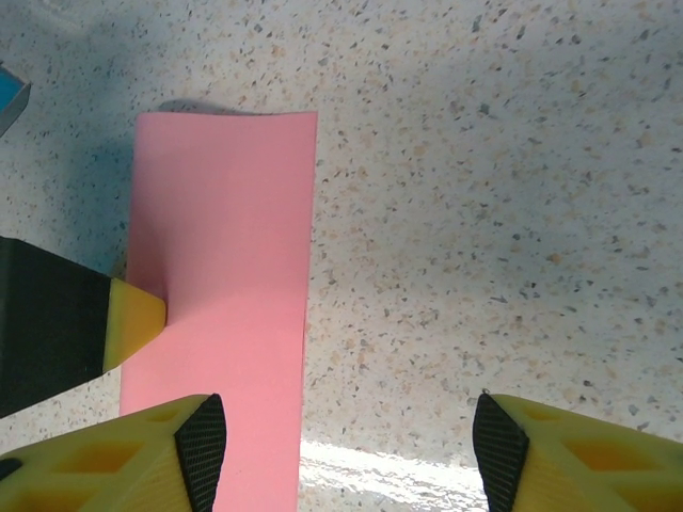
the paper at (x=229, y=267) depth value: 8 inches
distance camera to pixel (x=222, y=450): 4 inches
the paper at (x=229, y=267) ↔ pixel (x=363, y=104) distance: 4 inches
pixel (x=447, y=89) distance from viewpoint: 6 inches
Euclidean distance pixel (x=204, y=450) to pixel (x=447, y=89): 6 inches
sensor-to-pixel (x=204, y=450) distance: 3 inches
